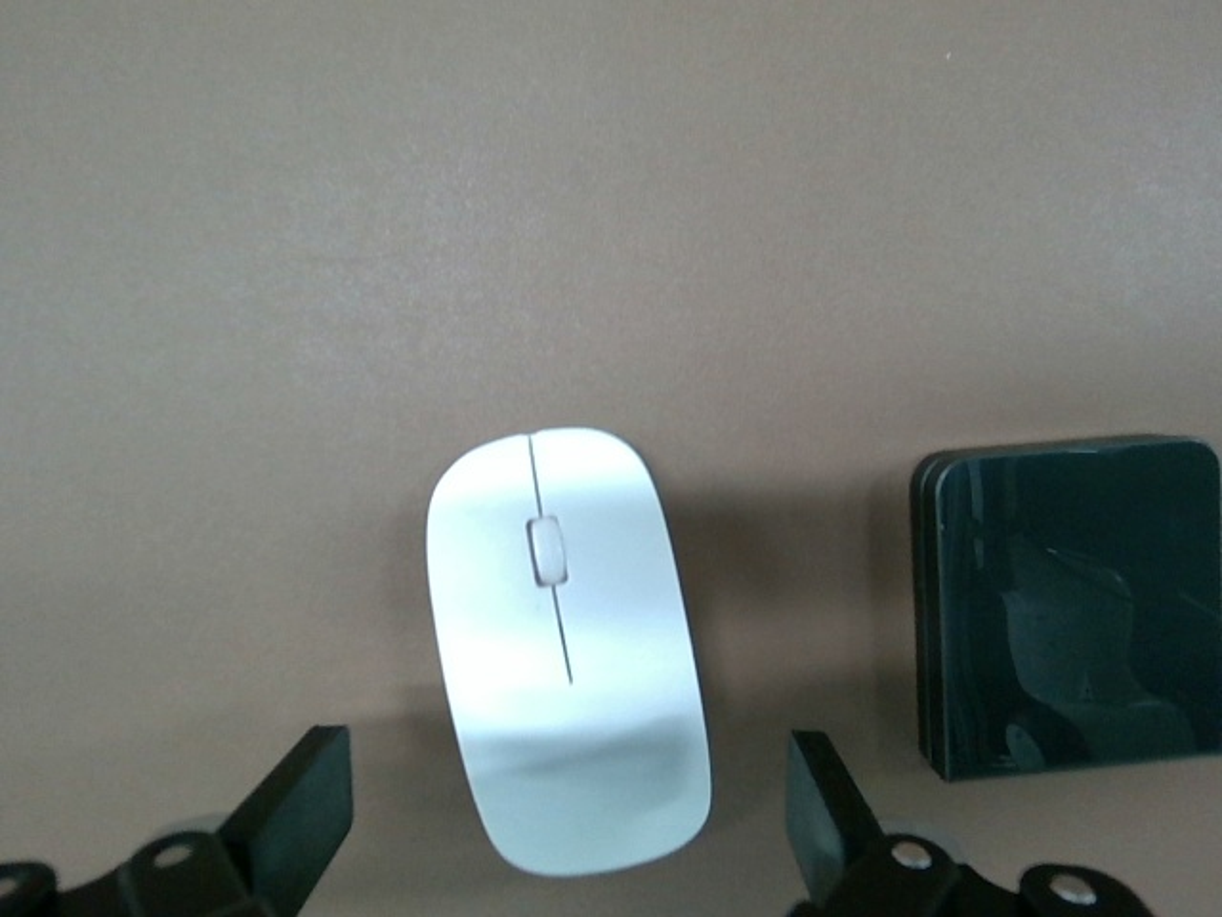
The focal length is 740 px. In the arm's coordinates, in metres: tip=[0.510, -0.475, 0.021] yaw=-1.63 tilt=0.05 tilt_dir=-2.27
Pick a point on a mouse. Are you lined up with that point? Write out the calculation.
Mouse: at (566, 650)
Spot straight below the gripper: (571, 718)
Error right in the picture ≈ -0.001 m
Error up in the picture ≈ 0.017 m
Picture right, in the arm's axes = (cos(yaw), sin(yaw)) = (cos(-1.63), sin(-1.63)) = (-0.059, -0.998)
Picture up, in the arm's axes = (-sin(yaw), cos(yaw)) = (0.998, -0.059)
Move = error right × picture right + error up × picture up = -0.001 × (-0.059, -0.998) + 0.017 × (0.998, -0.059) = (0.017, 0.000) m
Target = tip + move = (0.510, -0.475) + (0.017, 0.000) = (0.527, -0.475) m
Length of the move = √(0.017² + 0.000²) = 0.017 m
Lined up (within 0.02 m)? 0.017 < 0.02, so yes
